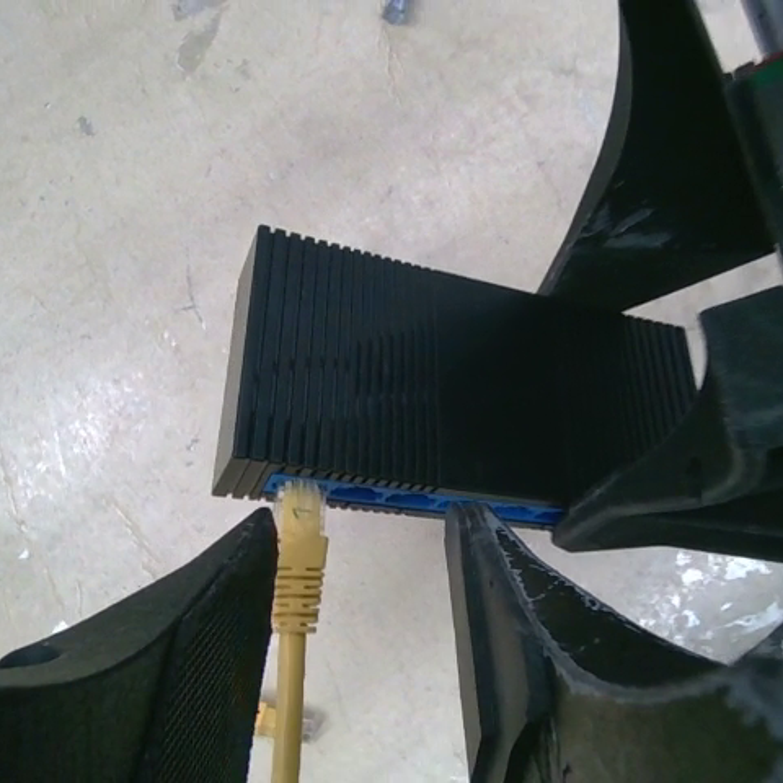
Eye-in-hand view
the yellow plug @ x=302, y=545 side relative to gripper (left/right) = Left.
